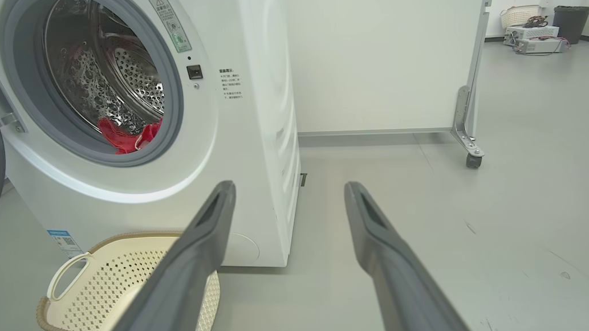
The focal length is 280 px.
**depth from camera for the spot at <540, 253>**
25 inches.

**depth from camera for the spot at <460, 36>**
36 inches.

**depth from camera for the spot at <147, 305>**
2 inches.

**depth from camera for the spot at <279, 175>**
22 inches.

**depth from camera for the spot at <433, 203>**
33 inches.

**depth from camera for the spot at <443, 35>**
36 inches.

